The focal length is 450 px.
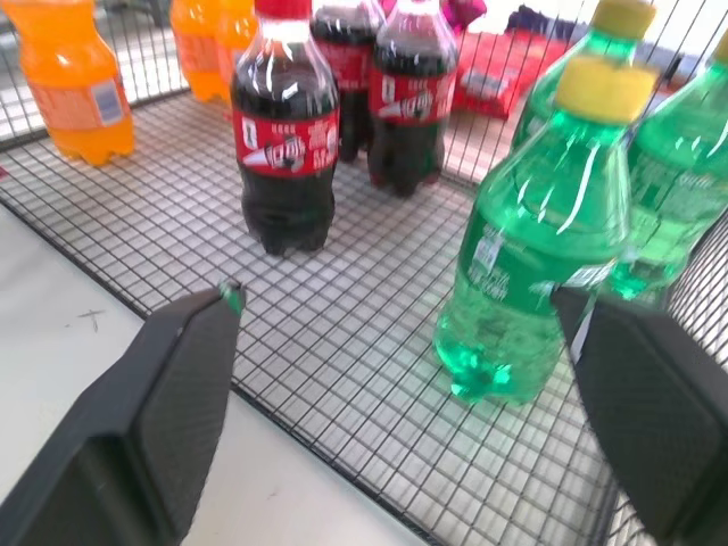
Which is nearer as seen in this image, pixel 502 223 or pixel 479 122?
pixel 502 223

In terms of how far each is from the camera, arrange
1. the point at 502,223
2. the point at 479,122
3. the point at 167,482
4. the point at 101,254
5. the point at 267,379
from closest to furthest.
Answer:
the point at 167,482 → the point at 502,223 → the point at 267,379 → the point at 101,254 → the point at 479,122

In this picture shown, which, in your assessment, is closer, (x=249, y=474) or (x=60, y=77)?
(x=249, y=474)

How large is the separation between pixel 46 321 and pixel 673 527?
0.297 metres

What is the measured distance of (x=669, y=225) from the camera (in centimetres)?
25.4

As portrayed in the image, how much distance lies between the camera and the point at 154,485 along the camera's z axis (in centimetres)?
6.1

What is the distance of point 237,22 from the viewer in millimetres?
378

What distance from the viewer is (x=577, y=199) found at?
0.519 feet

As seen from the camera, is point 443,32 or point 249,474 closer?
point 249,474

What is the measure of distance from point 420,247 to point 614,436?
262mm

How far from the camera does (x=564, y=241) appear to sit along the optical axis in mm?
162

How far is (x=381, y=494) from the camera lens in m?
0.203

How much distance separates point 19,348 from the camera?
0.242 m

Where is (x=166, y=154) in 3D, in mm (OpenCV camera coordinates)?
(-174, -108, 404)

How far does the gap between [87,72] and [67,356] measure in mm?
206

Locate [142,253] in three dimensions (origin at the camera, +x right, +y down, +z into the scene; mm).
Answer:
(-148, -14, 305)

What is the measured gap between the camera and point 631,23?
0.159 m

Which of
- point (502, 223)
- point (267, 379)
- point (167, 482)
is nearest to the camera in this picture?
point (167, 482)

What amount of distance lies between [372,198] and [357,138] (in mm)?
53

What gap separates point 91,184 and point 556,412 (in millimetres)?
373

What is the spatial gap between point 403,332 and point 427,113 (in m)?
0.157

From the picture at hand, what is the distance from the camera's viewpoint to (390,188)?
38.7 centimetres

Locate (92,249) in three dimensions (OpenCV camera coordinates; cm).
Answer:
(-18.2, -1.6, 30.4)
